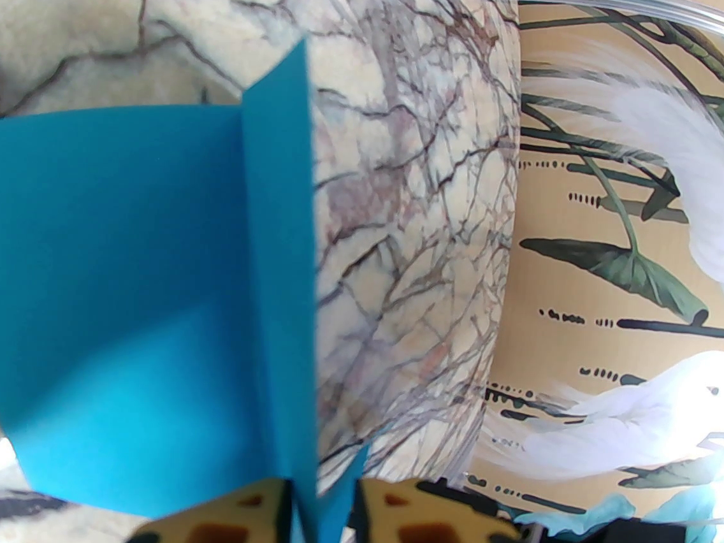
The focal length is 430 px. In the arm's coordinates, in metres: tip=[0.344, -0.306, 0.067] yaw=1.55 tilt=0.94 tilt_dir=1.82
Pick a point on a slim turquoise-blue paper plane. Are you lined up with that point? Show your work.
Slim turquoise-blue paper plane: pixel (135, 269)
Going straight down, the gripper lands at: (171, 408)
Offset right in the picture ~ -0.006 m
Offset up in the picture ~ 0.045 m
Picture right, in the arm's axes = (cos(yaw), sin(yaw)) = (cos(1.55), sin(1.55)) = (0.021, 1.000)
Picture up, in the arm's axes = (-sin(yaw), cos(yaw)) = (-1.000, 0.021)
Move = offset right * picture right + offset up * picture up = -0.006 * (0.021, 1.000) + 0.045 * (-1.000, 0.021) = (-0.045, -0.005) m
Goal = tip + move = (0.344, -0.306) + (-0.045, -0.005) = (0.299, -0.311) m
Distance to move = sqrt((-0.045)**2 + (-0.005)**2) = 0.045 m
Lined up (within 0.02 m)? 0.045 >= 0.02, so no
